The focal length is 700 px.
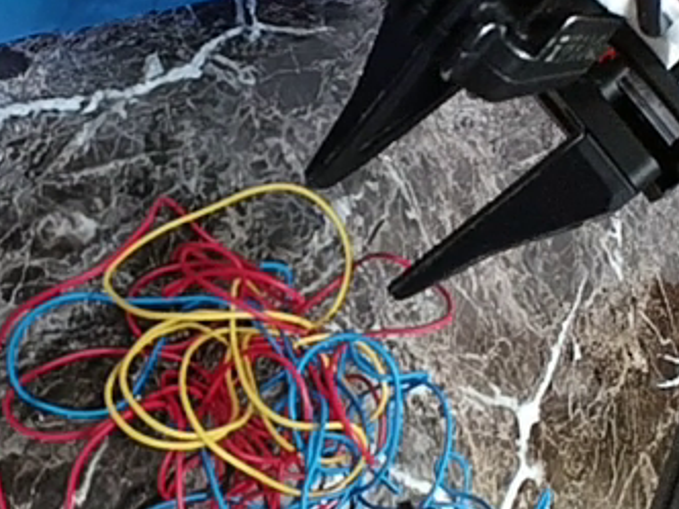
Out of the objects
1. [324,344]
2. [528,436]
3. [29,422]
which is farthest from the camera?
[528,436]

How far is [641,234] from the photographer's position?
439 millimetres

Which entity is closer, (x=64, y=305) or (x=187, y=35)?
(x=64, y=305)

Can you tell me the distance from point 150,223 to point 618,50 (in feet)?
0.53

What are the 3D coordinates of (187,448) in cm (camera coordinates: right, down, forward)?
(-4.4, 5.8, 20.0)

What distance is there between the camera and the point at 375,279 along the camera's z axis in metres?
0.29

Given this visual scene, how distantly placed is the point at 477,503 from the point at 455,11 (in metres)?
0.23

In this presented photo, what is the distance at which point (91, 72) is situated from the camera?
9.60 inches

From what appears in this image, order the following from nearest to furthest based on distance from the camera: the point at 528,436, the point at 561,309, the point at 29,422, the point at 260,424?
the point at 29,422 < the point at 260,424 < the point at 528,436 < the point at 561,309

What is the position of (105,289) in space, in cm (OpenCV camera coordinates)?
(-7.5, 1.2, 21.7)

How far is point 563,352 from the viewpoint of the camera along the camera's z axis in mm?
349

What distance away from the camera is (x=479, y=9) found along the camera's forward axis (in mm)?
109

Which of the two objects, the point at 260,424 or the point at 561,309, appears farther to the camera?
the point at 561,309

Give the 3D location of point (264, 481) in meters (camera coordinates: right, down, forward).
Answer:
(-0.022, 0.071, 0.210)

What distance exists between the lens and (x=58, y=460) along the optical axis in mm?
195

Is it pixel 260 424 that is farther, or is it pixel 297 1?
pixel 297 1

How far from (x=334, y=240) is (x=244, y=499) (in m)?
0.11

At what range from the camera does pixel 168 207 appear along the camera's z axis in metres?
0.25

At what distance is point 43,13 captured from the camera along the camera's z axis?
19.4cm

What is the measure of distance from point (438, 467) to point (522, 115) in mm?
216

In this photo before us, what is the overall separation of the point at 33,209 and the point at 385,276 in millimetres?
146

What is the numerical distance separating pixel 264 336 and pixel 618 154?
0.12 m

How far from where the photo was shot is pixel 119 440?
20.8 centimetres
